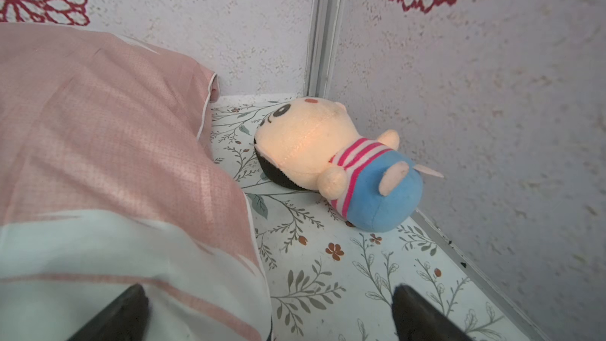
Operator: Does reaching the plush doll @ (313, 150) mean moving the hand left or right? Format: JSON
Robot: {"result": "right"}
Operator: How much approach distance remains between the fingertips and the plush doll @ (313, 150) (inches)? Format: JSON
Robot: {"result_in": 6.2}
